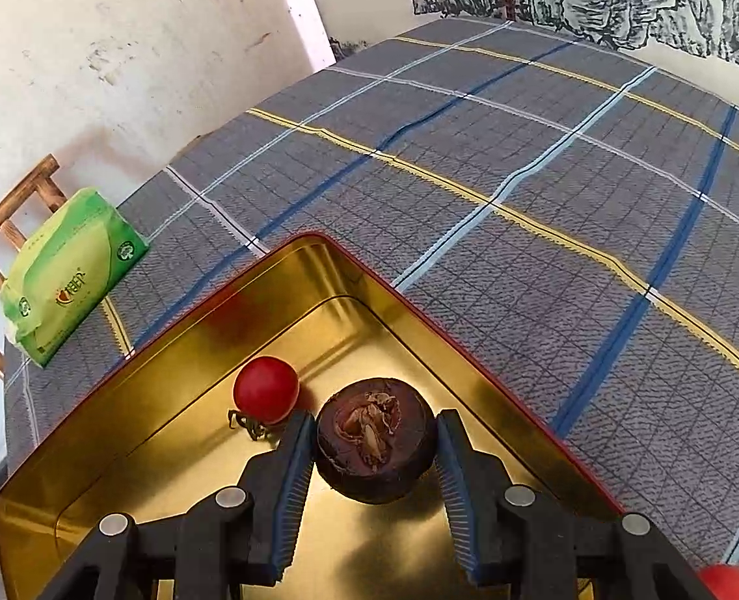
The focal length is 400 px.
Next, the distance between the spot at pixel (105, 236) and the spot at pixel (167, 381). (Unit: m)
0.150
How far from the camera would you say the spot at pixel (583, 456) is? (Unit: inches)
5.2
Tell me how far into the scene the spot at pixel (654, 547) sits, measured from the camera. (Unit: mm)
52
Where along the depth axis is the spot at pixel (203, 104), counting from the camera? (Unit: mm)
808
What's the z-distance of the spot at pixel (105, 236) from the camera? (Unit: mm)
244
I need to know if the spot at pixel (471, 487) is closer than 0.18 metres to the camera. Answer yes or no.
Yes
